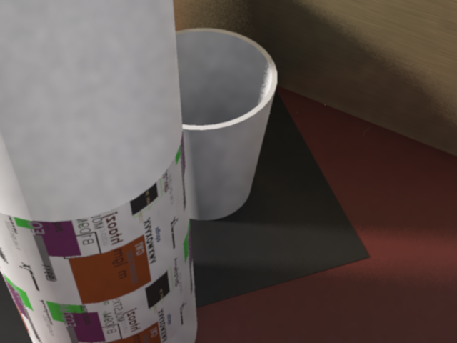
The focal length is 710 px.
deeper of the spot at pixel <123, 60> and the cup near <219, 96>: cup near <219, 96>
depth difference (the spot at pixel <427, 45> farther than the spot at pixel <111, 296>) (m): 0.100
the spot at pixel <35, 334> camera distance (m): 0.328
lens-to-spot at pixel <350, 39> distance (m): 0.421
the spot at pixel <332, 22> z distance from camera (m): 0.416
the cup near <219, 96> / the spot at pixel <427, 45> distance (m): 0.130
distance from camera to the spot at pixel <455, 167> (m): 0.469
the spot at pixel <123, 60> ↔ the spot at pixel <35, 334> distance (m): 0.172
